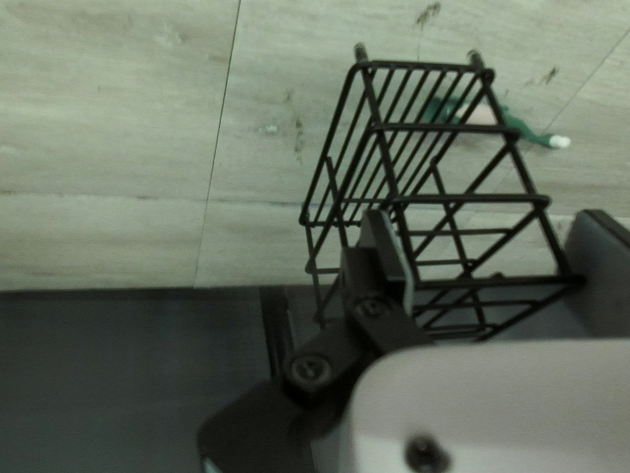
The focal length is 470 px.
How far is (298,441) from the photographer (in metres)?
0.094

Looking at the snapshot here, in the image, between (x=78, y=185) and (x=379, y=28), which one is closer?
(x=379, y=28)

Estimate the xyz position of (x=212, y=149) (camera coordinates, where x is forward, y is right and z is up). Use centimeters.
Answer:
(39.7, -8.7, 7.4)

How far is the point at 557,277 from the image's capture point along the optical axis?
15.9cm

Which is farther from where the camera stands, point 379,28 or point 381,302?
point 379,28

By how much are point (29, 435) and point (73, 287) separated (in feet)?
0.519

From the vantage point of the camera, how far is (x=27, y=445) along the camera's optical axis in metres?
0.482

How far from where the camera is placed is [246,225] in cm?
48.9

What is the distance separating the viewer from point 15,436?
1.582ft

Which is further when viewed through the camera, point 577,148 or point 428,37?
point 577,148

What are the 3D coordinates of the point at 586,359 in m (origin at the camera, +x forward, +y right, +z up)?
(0.083, 0.046, -0.021)

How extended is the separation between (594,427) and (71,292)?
599 millimetres

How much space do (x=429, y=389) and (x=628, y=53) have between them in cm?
44.2

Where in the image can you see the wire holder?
(449, 200)

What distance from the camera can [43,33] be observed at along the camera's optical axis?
0.292m

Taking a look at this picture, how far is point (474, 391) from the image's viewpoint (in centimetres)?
7.7

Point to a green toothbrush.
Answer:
(523,131)

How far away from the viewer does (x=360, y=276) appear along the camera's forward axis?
0.436 ft

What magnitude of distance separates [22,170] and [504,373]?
1.333ft
